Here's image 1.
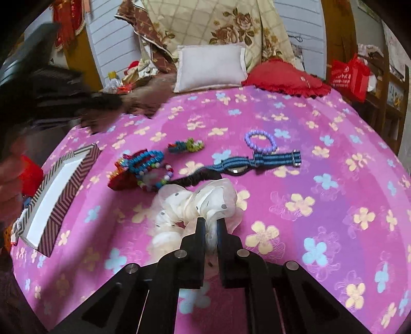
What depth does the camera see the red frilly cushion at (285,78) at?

around 50.0 centimetres

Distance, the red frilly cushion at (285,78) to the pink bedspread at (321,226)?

around 62.8 centimetres

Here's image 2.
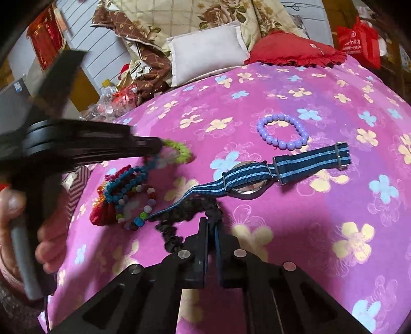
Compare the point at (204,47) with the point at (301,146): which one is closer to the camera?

the point at (301,146)

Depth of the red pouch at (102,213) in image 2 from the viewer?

around 19.2 centimetres

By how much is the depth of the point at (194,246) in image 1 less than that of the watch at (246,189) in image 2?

5.3 centimetres

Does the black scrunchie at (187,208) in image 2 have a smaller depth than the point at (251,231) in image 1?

yes

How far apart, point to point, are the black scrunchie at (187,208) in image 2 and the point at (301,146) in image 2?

around 14.1 centimetres

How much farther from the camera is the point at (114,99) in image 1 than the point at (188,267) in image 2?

6.3 centimetres

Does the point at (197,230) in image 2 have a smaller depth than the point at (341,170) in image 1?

yes

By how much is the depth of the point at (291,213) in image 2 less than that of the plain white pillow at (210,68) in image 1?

59.2 centimetres

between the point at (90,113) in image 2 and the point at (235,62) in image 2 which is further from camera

the point at (90,113) in image 2

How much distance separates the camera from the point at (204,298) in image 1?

around 13.3 centimetres

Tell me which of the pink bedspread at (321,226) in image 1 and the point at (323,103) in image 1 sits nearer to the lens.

the pink bedspread at (321,226) in image 1

